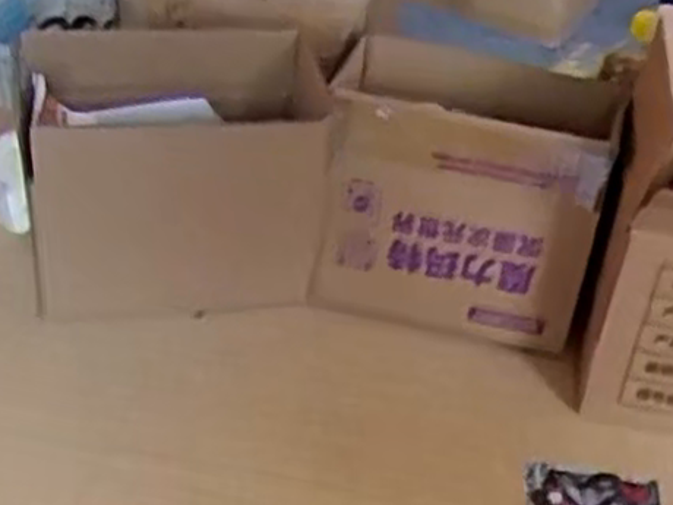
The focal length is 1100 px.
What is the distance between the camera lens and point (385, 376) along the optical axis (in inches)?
33.97

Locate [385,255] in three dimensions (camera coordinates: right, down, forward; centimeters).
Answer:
(3.9, 0.2, 87.2)

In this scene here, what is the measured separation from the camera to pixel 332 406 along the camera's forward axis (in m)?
0.831

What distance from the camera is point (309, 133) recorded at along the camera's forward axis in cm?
76.1

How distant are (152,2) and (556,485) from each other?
53.4 centimetres

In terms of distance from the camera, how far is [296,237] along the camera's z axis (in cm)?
85.5

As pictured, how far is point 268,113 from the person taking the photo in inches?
35.58

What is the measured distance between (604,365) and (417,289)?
6.37 inches

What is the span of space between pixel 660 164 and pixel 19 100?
0.502m

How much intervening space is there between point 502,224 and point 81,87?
347 millimetres

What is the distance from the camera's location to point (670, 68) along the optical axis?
840mm

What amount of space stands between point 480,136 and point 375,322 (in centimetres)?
18.9

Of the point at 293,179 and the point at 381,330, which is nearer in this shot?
the point at 293,179

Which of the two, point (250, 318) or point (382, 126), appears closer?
point (382, 126)

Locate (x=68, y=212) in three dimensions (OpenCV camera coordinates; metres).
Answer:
(-0.195, -0.029, 0.808)

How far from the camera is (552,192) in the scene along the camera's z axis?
0.807 metres

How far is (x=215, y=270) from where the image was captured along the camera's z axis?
0.868m

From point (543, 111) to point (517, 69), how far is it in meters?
0.052

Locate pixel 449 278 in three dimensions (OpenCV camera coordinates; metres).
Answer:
(0.090, 0.021, 0.870)

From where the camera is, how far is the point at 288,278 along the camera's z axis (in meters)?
0.883
